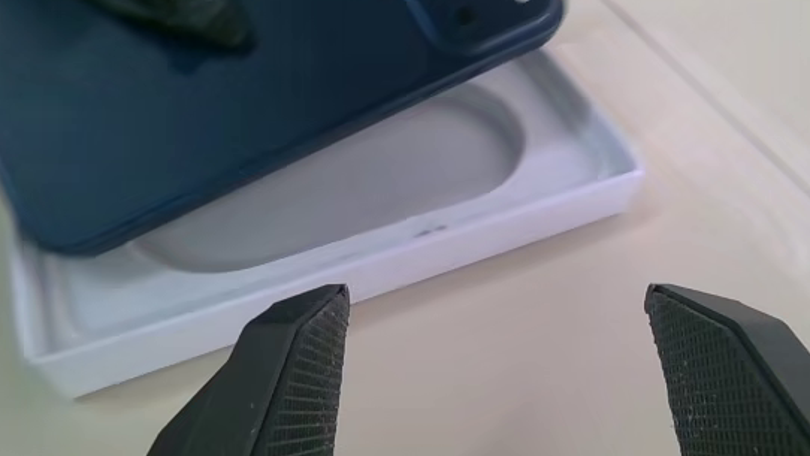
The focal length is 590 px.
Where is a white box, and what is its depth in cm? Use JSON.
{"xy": [508, 160], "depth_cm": 21.4}
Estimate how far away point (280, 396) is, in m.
0.067
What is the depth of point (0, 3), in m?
0.151
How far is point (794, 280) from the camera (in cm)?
19.9
